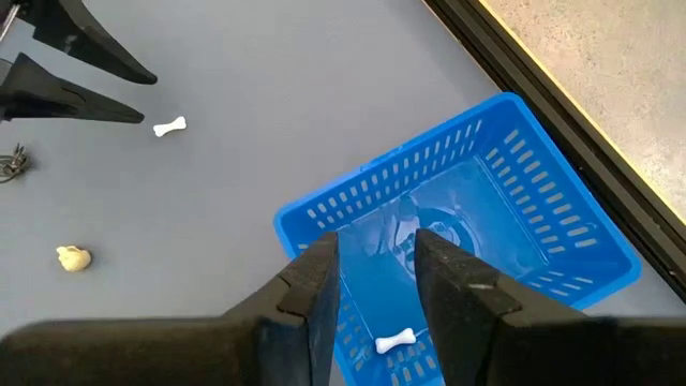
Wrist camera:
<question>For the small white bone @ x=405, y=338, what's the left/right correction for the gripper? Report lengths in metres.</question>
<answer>It comes to 0.028m to the right.</answer>
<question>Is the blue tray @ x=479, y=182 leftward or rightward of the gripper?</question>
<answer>Confirmed: right.</answer>
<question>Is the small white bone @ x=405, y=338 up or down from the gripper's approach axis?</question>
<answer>Move the gripper down.</answer>
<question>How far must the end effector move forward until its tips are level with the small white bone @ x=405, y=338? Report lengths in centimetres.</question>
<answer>Close to 7.2cm.</answer>
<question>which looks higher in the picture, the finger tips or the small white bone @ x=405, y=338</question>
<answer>In the picture, the finger tips appear higher than the small white bone @ x=405, y=338.</answer>
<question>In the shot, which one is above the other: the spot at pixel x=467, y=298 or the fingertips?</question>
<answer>In the shot, the fingertips are above the spot at pixel x=467, y=298.</answer>
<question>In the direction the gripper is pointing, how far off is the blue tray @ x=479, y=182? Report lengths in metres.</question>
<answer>About 0.125m along the axis.</answer>
